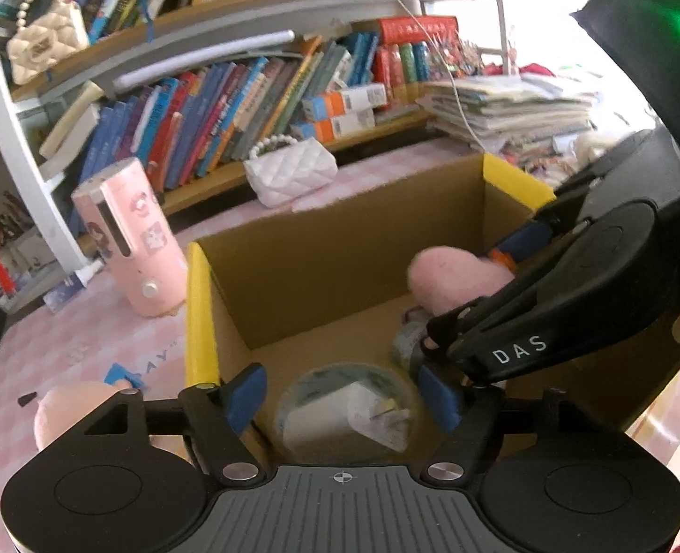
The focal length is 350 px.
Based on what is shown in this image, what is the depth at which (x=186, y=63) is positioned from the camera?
1.416 ft

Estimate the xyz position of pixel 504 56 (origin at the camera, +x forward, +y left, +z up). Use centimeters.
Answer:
(60.2, -36.1, 49.1)

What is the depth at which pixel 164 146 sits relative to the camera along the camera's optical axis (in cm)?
49.9

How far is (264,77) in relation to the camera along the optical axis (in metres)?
0.524

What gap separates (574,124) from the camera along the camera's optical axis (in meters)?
0.474

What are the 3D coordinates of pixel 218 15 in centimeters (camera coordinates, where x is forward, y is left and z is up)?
(42.1, 19.5, 41.9)

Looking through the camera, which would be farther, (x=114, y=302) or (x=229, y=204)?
(x=229, y=204)

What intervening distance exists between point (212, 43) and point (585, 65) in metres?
1.538

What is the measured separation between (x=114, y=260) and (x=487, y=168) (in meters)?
0.357

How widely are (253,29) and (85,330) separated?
58.2cm

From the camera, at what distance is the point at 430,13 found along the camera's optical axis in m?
0.733

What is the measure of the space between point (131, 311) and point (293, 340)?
8.97 inches

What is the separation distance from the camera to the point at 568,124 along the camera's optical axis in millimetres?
473

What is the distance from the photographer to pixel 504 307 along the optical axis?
0.111 m

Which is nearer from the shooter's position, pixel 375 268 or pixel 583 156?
pixel 375 268

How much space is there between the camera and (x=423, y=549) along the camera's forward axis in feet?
0.130

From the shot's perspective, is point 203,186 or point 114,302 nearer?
point 114,302

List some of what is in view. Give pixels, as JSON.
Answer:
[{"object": "white charger", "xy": [343, 418]}]
